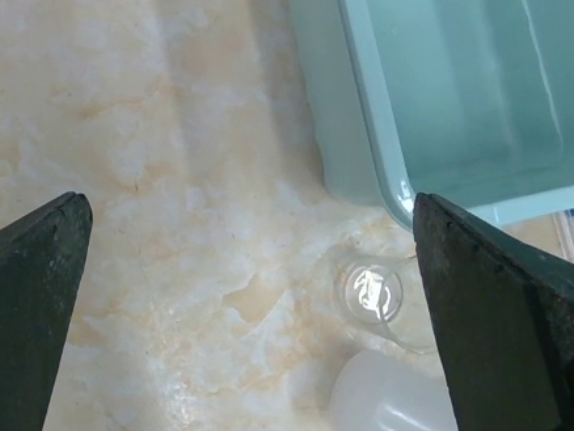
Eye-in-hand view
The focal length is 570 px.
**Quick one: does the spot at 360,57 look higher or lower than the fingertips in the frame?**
Higher

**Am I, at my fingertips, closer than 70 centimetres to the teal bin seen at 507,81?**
Yes

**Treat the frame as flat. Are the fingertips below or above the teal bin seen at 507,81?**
Below

